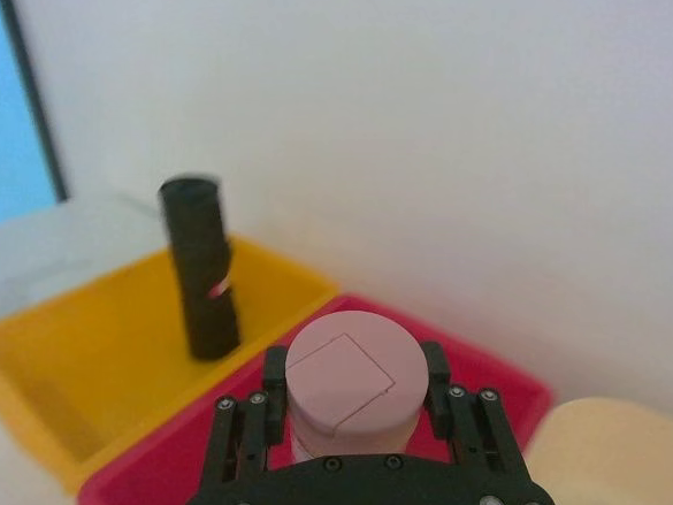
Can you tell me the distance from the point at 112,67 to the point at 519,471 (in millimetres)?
669

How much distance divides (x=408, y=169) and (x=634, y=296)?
0.634 ft

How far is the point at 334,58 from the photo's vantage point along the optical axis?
39.0 centimetres

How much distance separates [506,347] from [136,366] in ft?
1.086

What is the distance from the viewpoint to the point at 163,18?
1.660 feet

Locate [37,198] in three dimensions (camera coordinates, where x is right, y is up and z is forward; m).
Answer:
(-0.591, 0.107, 0.886)

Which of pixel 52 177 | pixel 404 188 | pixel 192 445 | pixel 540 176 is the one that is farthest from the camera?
pixel 52 177

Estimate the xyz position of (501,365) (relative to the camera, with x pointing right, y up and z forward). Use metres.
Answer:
(0.118, -0.081, 0.326)

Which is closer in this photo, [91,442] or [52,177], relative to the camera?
[91,442]

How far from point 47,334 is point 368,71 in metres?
0.347

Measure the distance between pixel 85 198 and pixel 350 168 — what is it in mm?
502

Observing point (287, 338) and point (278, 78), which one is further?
point (278, 78)

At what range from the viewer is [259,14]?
421 millimetres

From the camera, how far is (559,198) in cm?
32.5

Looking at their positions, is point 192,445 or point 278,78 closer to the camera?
point 192,445

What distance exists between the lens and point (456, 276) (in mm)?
403

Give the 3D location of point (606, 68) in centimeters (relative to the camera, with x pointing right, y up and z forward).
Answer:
(16.6, 11.3, 27.9)

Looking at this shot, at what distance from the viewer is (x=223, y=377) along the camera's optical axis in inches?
12.03

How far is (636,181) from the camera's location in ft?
0.957

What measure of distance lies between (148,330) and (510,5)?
0.412 m

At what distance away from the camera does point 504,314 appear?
0.388 metres

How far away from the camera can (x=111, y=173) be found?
713 millimetres

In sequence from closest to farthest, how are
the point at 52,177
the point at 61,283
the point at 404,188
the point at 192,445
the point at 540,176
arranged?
the point at 192,445 < the point at 540,176 < the point at 404,188 < the point at 61,283 < the point at 52,177
